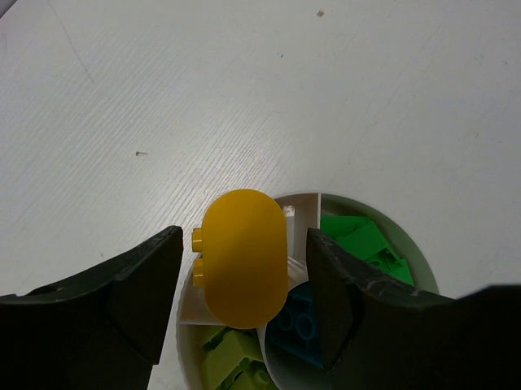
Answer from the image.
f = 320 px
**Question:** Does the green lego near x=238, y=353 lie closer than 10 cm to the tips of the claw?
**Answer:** Yes.

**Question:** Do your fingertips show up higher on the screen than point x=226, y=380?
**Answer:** Yes.

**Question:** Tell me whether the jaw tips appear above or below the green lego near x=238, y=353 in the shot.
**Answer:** Above.

